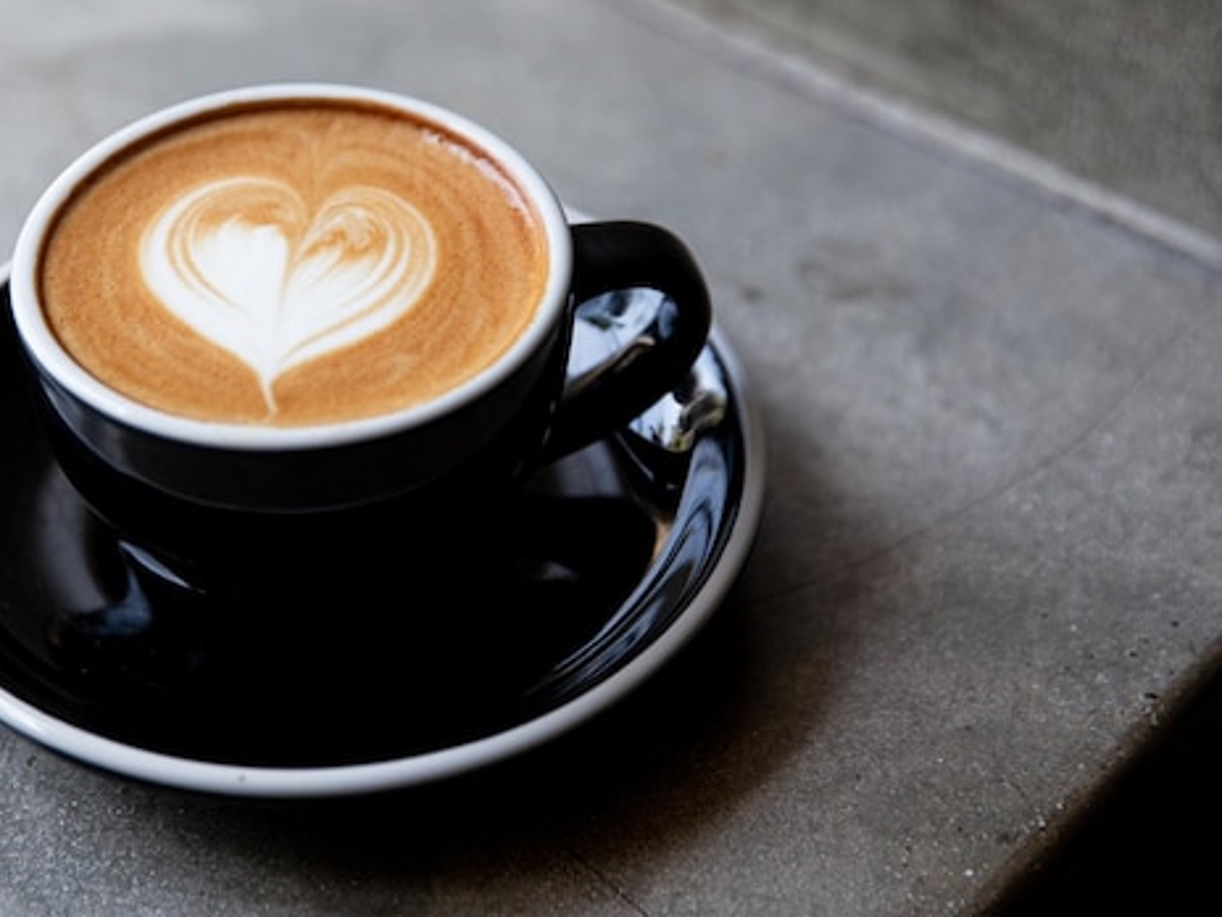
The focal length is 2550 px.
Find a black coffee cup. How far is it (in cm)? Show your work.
Location: (338, 285)
Opposite edges: (11, 301), (707, 312)
Size in the image = √((707 - 11)² + (312 - 301)²) = 696 px
Actual size ≈ 11.2 cm
Distance = focal length × actual size / size in the image = 2550 × 11.2 / 696 = 41.0 cm
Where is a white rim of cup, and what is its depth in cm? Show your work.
Location: (283, 436)
Opposite edges: (14, 304), (572, 251)
Size in the image = √((572 - 14)² + (304 - 251)²) = 561 px
Actual size ≈ 8.8 cm
Distance = focal length × actual size / size in the image = 2550 × 8.8 / 561 = 40.0 cm
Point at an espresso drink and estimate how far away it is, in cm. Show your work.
Location: (293, 264)
Opposite edges: (40, 280), (546, 249)
Size in the image = √((546 - 40)² + (280 - 249)²) = 507 px
Actual size ≈ 8.3 cm
Distance = focal length × actual size / size in the image = 2550 × 8.3 / 507 = 41.7 cm
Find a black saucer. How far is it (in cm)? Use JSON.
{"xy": [301, 652], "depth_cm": 40.9}
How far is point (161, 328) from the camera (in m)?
0.407
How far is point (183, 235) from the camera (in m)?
0.423
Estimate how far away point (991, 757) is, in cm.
41.5
